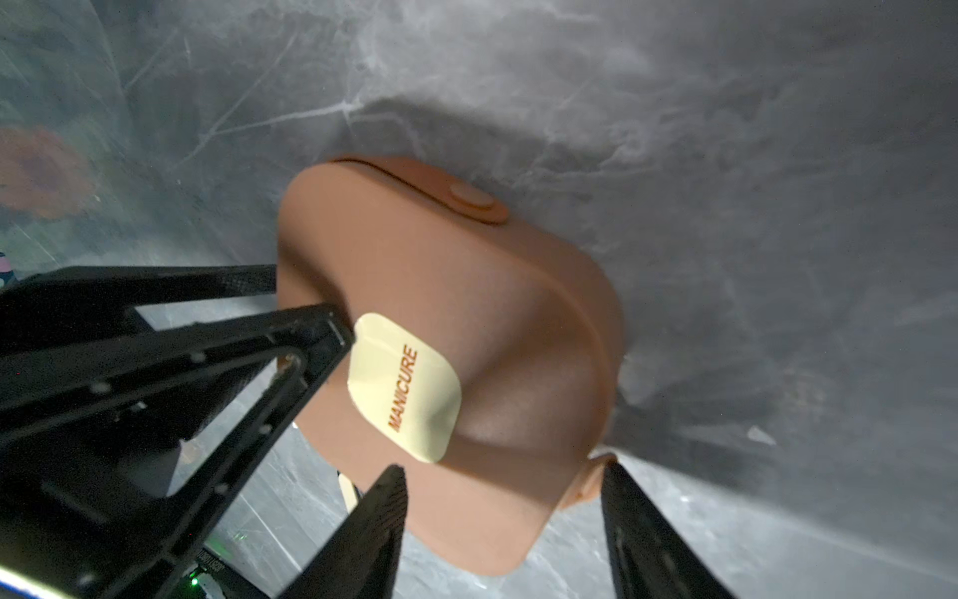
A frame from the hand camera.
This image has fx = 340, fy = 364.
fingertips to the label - 4 cm
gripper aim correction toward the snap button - 1 cm to the left; 7 cm up
